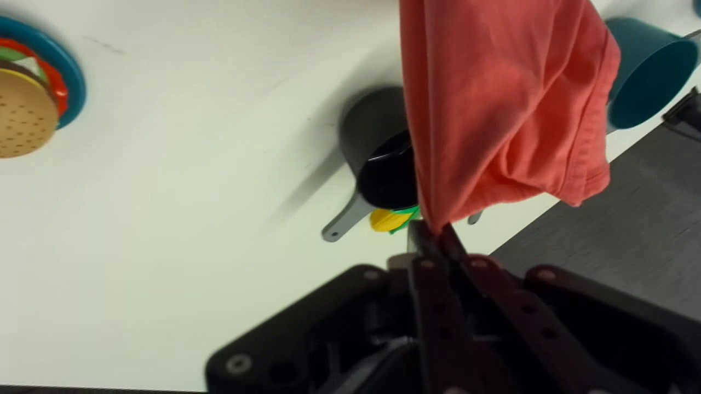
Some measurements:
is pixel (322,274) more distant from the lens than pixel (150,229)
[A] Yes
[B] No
[A]
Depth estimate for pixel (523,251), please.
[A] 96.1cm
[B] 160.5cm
[A]
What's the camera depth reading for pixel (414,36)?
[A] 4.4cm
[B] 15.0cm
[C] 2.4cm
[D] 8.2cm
[B]
